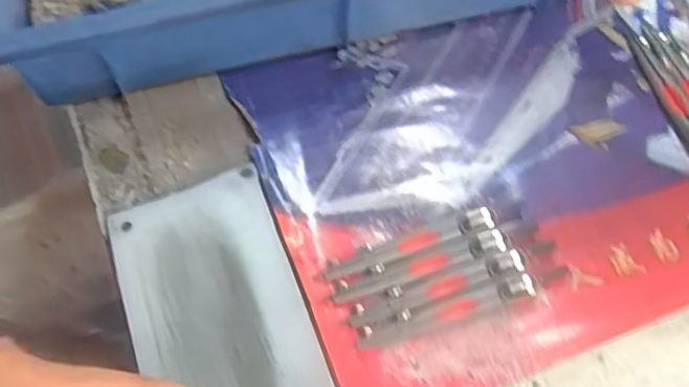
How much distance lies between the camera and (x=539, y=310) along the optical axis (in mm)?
349

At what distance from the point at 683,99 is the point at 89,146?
15.38 inches

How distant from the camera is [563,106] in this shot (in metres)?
0.42

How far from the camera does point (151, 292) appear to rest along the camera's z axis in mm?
348

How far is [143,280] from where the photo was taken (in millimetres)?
352

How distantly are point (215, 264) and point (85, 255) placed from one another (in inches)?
15.29

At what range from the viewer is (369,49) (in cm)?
43.9

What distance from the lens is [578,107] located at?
1.376ft

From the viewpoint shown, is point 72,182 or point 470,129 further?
point 72,182

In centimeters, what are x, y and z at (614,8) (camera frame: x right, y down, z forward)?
(19.6, -13.4, 45.6)

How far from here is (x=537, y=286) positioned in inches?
13.92

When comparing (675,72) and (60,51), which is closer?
(60,51)

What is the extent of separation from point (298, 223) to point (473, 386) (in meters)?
0.14

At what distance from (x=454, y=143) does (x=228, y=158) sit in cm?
14.5

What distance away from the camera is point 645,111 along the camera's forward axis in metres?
0.42

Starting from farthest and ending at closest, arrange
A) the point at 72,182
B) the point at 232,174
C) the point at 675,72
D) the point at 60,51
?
1. the point at 72,182
2. the point at 675,72
3. the point at 232,174
4. the point at 60,51

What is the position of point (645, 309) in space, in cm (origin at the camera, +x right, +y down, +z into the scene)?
(17.1, 6.6, 35.5)

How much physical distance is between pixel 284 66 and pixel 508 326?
0.22 metres

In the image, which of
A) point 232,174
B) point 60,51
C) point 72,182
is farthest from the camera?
point 72,182

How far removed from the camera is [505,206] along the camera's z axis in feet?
1.25

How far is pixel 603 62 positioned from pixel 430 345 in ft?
0.79

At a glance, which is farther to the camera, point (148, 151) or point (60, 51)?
point (148, 151)

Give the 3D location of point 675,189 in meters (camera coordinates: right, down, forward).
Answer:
(0.207, -0.002, 0.391)
